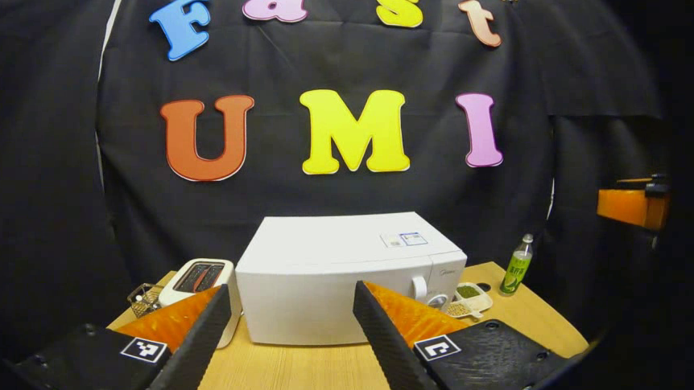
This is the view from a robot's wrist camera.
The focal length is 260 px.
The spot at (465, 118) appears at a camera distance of 30.0 in.
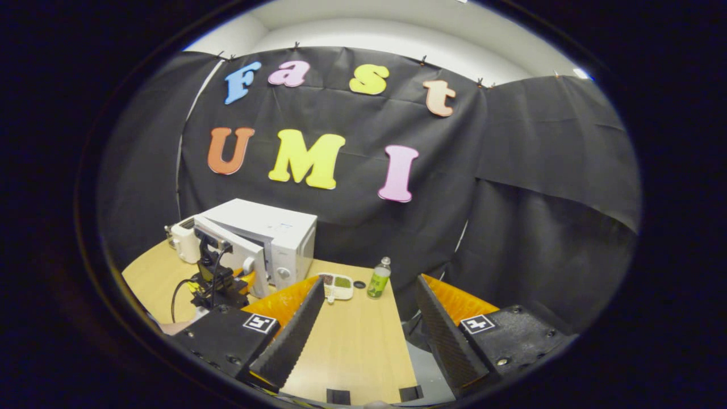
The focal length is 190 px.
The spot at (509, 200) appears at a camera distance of 25.3 in.
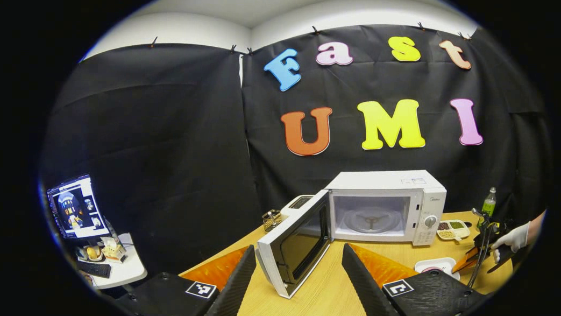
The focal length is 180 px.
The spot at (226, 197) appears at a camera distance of 36.9 in.
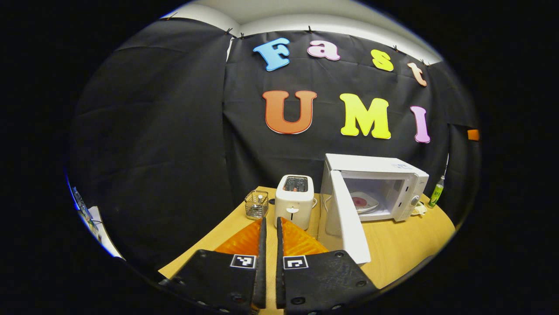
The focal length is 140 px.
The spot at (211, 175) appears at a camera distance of 27.1 in.
